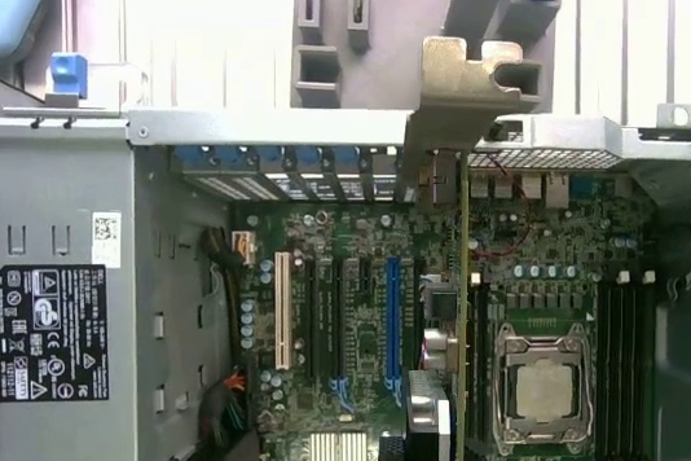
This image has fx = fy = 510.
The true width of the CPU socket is 0.075 metres.
